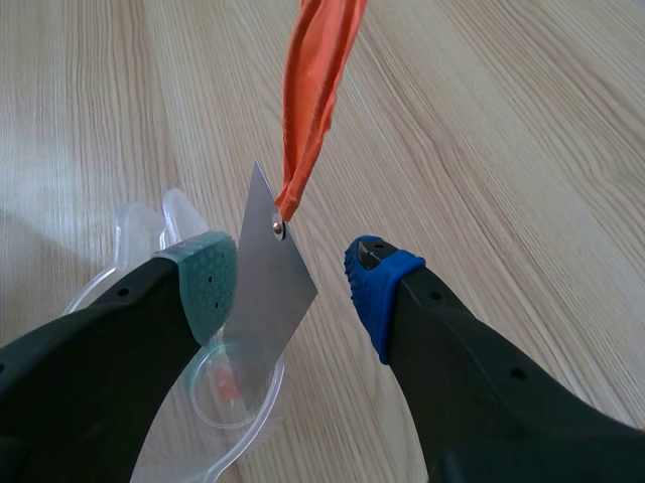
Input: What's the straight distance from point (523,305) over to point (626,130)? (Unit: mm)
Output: 158
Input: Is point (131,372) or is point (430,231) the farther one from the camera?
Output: point (430,231)
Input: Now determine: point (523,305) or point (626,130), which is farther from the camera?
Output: point (626,130)
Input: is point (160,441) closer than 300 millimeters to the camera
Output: yes
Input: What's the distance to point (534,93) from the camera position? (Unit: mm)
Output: 298
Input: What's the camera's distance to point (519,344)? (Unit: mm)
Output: 220
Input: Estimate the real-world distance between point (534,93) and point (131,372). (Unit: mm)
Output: 328
